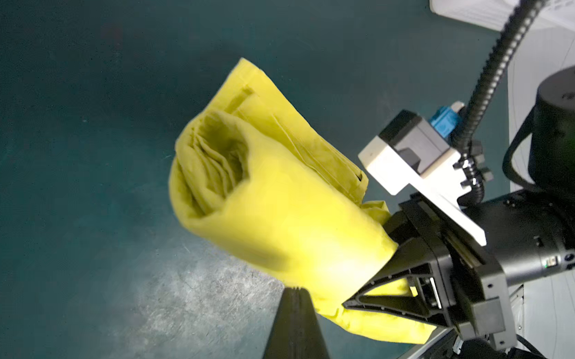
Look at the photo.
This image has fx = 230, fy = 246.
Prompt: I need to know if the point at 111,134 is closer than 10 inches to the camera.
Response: yep

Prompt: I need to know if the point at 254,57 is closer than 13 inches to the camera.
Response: yep

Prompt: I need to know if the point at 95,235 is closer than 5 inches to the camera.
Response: nope

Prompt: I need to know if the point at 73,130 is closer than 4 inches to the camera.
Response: nope

